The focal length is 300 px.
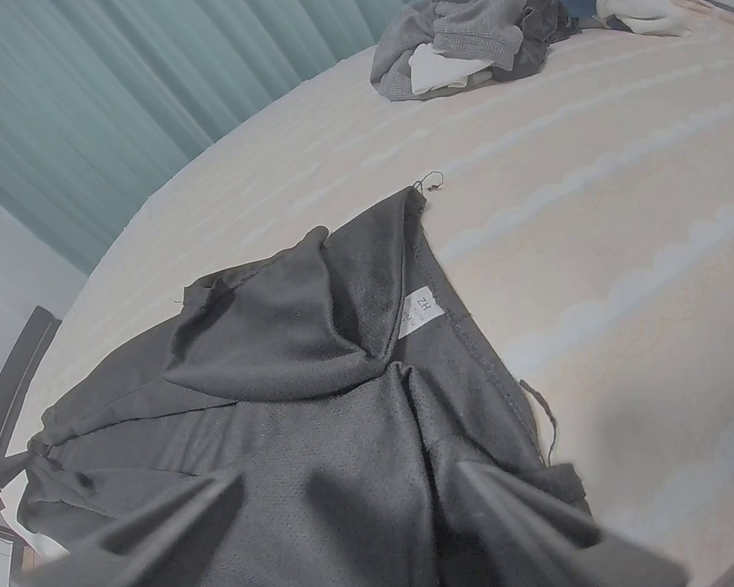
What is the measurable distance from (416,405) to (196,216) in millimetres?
505

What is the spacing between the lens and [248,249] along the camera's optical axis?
27.7cm

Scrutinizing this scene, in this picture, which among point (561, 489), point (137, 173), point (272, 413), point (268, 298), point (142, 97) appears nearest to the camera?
point (561, 489)

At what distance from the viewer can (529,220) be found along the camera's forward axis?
15.3cm

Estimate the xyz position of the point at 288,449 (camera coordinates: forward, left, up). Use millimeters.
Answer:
(117, 34, -68)

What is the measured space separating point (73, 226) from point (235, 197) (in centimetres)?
221.8

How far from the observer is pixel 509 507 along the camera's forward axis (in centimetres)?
6.0

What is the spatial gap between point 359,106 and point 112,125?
1708 millimetres

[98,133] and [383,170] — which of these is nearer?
[383,170]

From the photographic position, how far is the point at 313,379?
13.3cm

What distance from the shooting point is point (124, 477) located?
144 millimetres

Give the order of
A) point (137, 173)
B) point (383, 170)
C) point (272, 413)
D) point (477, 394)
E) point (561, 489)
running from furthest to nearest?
point (137, 173)
point (383, 170)
point (272, 413)
point (477, 394)
point (561, 489)

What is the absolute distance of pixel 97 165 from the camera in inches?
51.69

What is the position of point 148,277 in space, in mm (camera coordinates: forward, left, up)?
(405, 347, 32)

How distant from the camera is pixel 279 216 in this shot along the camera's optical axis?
289 millimetres

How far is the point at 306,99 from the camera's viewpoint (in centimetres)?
70.4

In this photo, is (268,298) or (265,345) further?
(268,298)

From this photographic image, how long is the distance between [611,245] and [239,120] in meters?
1.70

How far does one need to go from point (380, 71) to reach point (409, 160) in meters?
0.26

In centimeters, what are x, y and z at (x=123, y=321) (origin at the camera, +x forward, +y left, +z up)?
(35.4, 35.7, -3.5)

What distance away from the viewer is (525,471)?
0.08m

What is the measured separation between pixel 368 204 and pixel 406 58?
273mm

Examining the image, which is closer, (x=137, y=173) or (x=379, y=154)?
(x=379, y=154)
